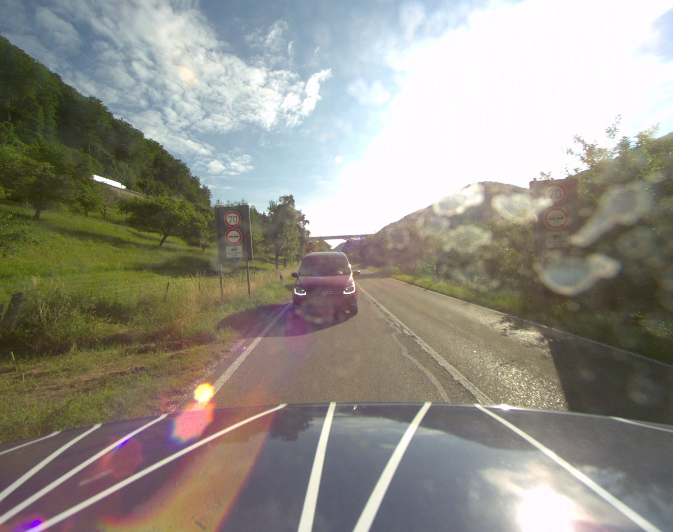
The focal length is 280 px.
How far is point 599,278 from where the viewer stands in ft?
24.9

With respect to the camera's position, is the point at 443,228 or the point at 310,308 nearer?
the point at 310,308

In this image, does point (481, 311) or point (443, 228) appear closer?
point (481, 311)

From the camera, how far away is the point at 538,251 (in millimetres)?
7231

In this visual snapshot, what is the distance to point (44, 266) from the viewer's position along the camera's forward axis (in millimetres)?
14327

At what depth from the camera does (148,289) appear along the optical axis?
15269 mm

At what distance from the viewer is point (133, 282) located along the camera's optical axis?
1632cm

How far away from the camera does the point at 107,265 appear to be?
56.8 ft

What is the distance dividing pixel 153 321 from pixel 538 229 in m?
10.0

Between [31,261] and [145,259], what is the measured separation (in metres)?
8.38

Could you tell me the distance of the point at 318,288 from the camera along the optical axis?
23.6 feet

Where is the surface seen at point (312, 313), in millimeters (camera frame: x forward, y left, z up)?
(6883, 595, -1150)

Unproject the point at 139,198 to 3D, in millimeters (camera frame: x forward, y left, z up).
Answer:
(30239, 21501, 7325)

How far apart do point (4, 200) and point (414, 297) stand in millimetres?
15360

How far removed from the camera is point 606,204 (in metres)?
8.62

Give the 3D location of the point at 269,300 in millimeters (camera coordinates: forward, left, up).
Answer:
(10429, 2503, -1273)

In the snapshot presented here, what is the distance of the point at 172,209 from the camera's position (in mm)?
29469

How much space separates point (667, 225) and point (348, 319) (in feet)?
22.7

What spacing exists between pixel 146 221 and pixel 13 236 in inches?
888

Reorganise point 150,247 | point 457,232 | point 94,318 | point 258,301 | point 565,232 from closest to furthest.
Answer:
1. point 94,318
2. point 565,232
3. point 258,301
4. point 150,247
5. point 457,232

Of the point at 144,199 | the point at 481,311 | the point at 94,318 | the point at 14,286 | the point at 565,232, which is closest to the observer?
the point at 94,318

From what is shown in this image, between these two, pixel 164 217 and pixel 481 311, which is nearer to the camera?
pixel 481 311

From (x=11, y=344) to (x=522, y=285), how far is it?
13.0 metres
